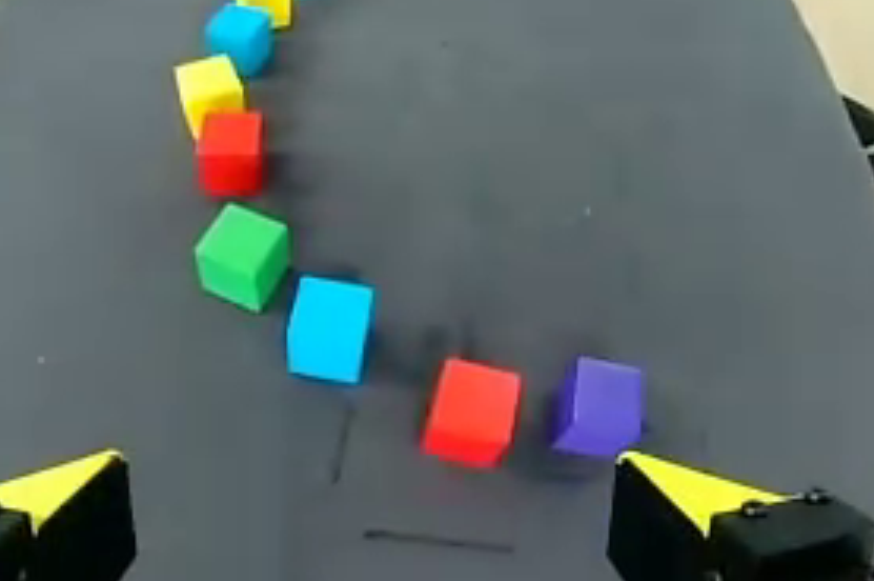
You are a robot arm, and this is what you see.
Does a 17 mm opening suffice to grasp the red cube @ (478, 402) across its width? no
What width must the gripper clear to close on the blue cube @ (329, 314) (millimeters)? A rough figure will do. Close to 31 mm.
